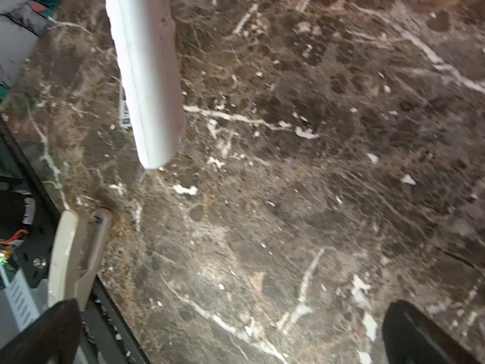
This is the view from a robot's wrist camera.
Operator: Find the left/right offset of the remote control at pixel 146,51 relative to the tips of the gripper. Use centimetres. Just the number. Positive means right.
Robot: -3.8
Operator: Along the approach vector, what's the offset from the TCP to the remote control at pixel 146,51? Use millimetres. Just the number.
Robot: 87
